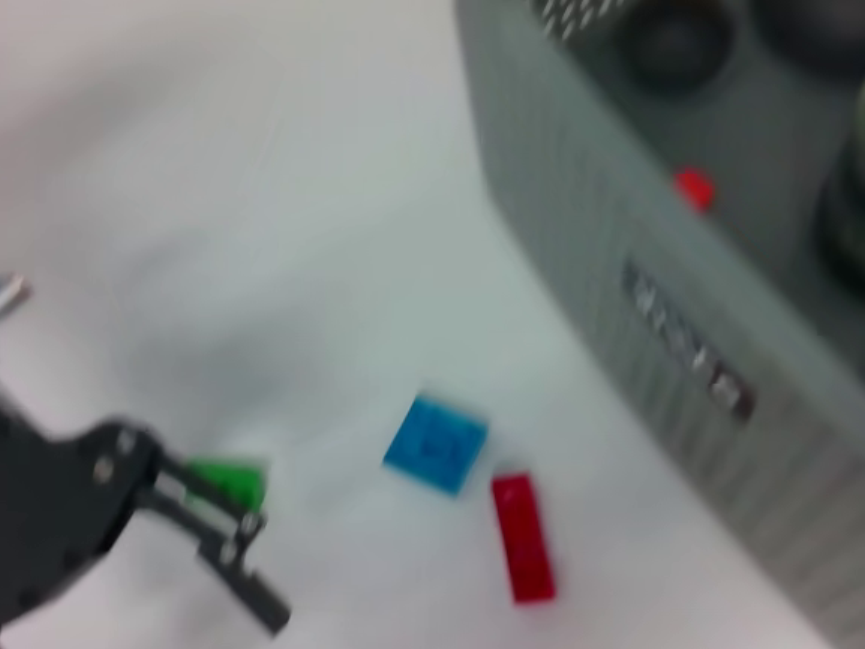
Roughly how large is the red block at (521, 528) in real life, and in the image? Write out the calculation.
True size: about 4.7 cm
Edge pixels: (511, 475), (537, 602)
Size in pixels = sqrt((537 - 511)^2 + (602 - 475)^2) = 130 px
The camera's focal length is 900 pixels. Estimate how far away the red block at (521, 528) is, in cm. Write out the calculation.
Depth = focal length * true size / size in pixels = 900 * 4.7 / 130 = 32.5 cm
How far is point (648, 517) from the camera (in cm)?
34.6
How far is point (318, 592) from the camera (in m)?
0.35
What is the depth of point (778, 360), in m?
0.20
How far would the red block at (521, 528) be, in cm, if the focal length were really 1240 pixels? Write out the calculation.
Depth = focal length * true size / size in pixels = 1240 * 4.7 / 130 = 44.8 cm
